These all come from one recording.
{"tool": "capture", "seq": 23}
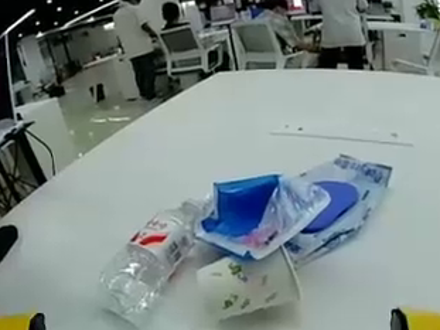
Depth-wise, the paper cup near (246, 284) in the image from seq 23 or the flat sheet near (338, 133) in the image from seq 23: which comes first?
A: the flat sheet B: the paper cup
B: the paper cup
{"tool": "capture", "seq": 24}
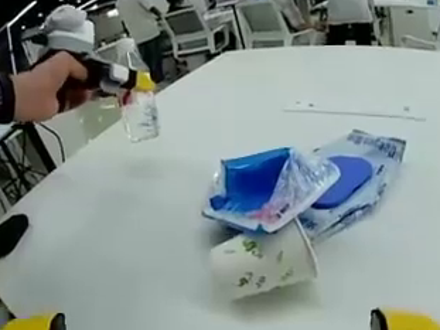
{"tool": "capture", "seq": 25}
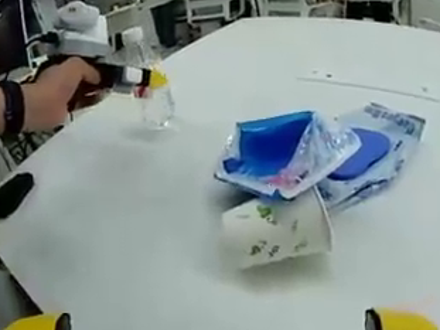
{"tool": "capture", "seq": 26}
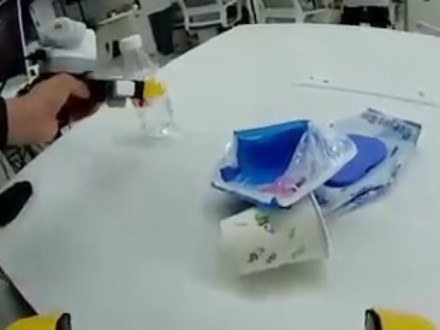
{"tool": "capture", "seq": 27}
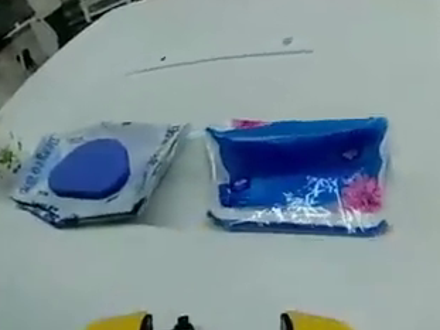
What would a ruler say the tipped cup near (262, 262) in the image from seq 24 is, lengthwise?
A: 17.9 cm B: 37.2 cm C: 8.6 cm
C: 8.6 cm
